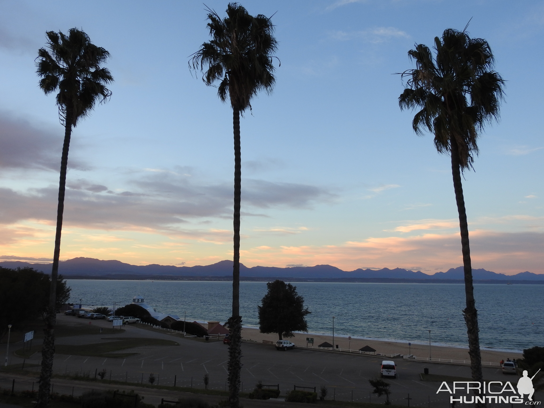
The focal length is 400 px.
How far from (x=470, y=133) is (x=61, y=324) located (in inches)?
2729

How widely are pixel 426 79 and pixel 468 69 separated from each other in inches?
55.0

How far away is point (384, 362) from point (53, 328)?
2606 cm

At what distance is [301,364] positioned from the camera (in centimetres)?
3875

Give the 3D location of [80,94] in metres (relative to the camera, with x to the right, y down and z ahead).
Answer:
(-9.11, -5.21, 19.12)

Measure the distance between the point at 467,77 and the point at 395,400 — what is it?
1971 centimetres

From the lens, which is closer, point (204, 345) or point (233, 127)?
point (233, 127)

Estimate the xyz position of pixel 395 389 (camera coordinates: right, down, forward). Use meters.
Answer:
(8.75, 13.12, 28.39)

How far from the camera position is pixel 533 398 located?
17703mm

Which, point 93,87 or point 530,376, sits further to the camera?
point 93,87

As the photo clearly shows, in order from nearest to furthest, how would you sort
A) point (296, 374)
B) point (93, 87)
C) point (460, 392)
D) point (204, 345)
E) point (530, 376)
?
1. point (530, 376)
2. point (93, 87)
3. point (460, 392)
4. point (296, 374)
5. point (204, 345)

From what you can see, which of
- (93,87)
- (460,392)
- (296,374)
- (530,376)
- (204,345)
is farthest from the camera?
(204,345)

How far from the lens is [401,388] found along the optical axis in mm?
28797

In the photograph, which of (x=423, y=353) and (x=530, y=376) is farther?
(x=423, y=353)

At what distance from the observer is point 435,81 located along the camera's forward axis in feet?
47.4

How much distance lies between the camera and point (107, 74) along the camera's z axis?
64.7 ft

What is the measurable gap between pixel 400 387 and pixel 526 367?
48.5 ft

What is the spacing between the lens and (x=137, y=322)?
78875 millimetres

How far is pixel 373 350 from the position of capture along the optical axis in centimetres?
5491

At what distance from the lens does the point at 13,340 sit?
48875mm

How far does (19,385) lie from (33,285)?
31.2m

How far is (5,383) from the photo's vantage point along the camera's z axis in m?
24.6

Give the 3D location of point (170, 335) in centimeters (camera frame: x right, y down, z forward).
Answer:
(-1557, 2025, 6181)
